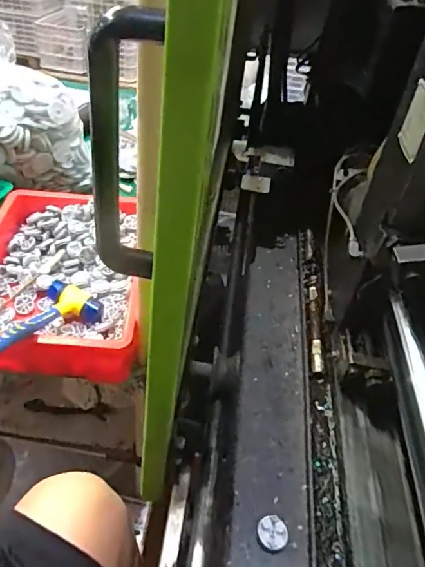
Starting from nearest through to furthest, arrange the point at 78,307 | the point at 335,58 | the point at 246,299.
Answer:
the point at 78,307 < the point at 246,299 < the point at 335,58

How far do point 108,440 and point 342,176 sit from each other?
614mm

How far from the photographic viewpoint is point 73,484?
1.584 feet

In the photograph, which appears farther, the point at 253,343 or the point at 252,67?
the point at 252,67

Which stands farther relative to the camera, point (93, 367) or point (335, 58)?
point (335, 58)

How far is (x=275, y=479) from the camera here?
55.9cm

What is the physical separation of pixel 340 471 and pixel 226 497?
0.444 ft

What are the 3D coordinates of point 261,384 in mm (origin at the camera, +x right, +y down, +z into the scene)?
(62, 132, 648)

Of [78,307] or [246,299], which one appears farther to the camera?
[246,299]

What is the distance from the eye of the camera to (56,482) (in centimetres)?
48.6

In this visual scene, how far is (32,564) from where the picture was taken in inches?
16.33

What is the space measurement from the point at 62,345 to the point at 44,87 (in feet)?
1.886

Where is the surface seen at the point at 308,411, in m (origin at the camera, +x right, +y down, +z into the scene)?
(0.120, 0.159, 0.628)

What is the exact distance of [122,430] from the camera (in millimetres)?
888

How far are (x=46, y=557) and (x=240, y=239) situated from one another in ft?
1.615

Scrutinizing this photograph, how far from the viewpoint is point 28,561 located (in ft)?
1.362

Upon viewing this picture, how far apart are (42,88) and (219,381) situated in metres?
0.699

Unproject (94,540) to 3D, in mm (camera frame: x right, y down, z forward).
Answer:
(-110, 236, 451)

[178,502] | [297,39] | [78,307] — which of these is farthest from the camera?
[297,39]

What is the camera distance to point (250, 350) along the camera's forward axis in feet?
2.253

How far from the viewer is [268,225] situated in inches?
49.62

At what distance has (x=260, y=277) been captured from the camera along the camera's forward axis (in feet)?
2.651

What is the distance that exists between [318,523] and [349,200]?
439mm
